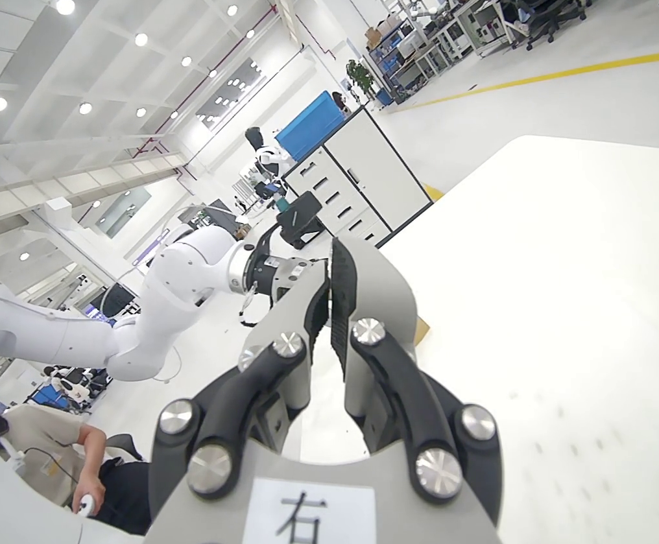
**Question:** Could you estimate how far the spot at pixel (397,242) is from the camera?
a) 0.5 meters b) 1.3 meters c) 1.0 meters d) 0.7 meters
**Answer:** d

**Question:** Compute the depth of the spot at pixel (508,403) in camera coordinates. [metres] No need to be exact.
**Answer:** 0.3 meters

**Question:** For the log: distance between the spot at pixel (397,242) and the spot at pixel (6,244)?
a) 6.2 meters b) 11.5 meters c) 1.8 meters d) 3.3 meters
**Answer:** a

**Question:** How far back from the lens is the spot at pixel (71,30)?
a) 1.4 meters b) 0.3 meters c) 0.6 meters d) 2.9 meters
**Answer:** d

**Question:** The spot at pixel (601,381) vs the spot at pixel (480,43): is the first one farther from the camera?
a) No b) Yes
**Answer:** a

